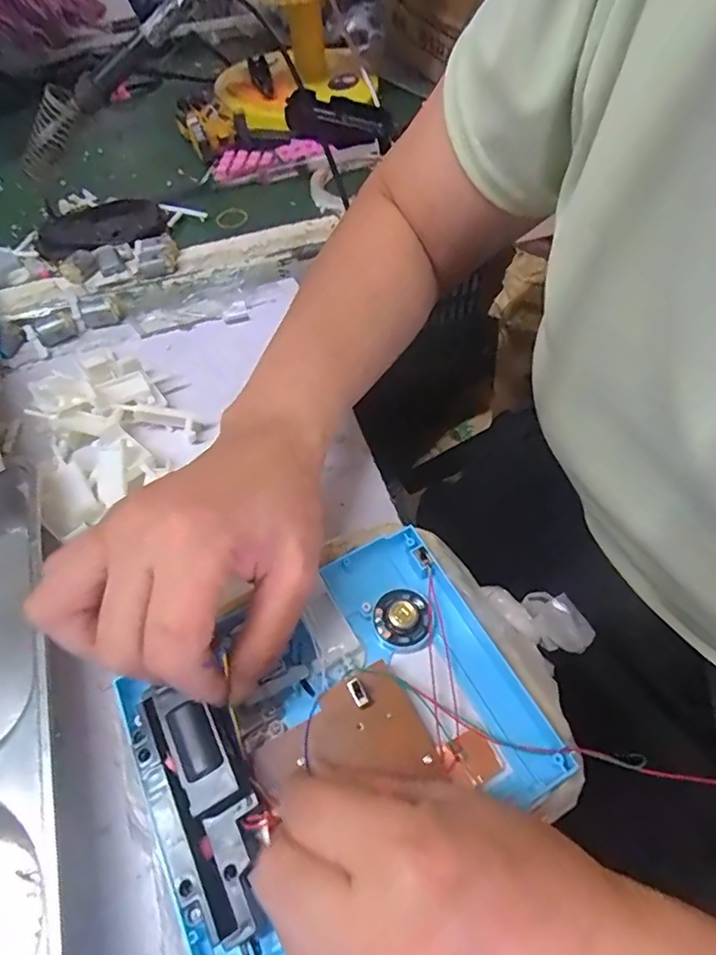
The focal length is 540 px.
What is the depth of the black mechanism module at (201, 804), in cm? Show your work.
Endpoints: (178, 692), (252, 954)
True size ≈ 10.5 cm
Size in pixels = sqrt((252 - 178)^2 + (954 - 692)^2) = 272 px
Depth = focal length * true size / size in pixels = 540 * 10.5 / 272 = 20.8 cm
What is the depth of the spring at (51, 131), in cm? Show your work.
Endpoints: (66, 89), (35, 179)
True size ≈ 7.6 cm
Size in pixels = sqrt((66 - 35)^2 + (179 - 89)^2) = 95 px
Depth = focal length * true size / size in pixels = 540 * 7.6 / 95 = 43.2 cm
